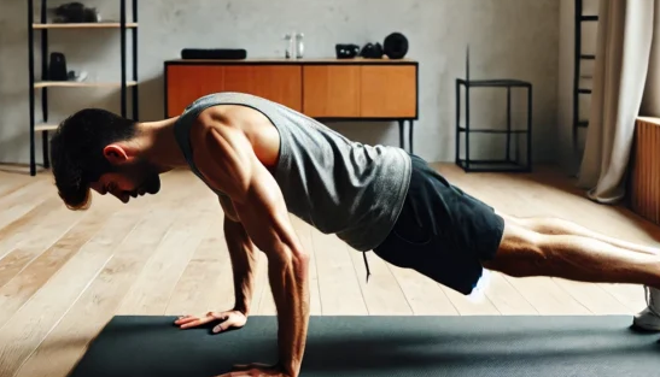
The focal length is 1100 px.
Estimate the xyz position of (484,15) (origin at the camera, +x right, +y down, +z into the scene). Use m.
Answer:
(1.05, -1.18, 7.46)

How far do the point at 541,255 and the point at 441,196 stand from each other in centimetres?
30

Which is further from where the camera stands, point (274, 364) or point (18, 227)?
point (18, 227)

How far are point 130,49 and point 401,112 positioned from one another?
1958mm

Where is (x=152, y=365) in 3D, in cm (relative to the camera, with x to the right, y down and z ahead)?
(-47, 47, 292)

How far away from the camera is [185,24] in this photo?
24.4 feet

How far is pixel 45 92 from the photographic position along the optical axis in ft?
24.4

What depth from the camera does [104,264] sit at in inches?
169

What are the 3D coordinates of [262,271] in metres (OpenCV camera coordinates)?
(-0.27, 0.34, 4.44)

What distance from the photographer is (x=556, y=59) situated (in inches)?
296

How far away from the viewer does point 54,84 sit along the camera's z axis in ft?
22.9

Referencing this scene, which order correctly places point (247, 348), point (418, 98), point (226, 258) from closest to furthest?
point (247, 348), point (226, 258), point (418, 98)

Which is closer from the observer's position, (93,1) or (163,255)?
(163,255)

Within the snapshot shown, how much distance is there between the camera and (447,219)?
2783mm

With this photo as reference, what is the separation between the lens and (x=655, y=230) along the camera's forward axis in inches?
198

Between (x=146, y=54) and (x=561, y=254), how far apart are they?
5.16 m

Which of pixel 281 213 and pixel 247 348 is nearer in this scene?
pixel 281 213

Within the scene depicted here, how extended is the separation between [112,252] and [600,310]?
6.63 feet

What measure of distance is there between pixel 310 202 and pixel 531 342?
820 mm

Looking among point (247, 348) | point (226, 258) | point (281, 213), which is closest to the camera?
point (281, 213)

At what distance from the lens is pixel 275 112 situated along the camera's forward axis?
2.78m

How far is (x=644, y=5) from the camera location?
5581 millimetres

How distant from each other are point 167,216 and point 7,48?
2.65m
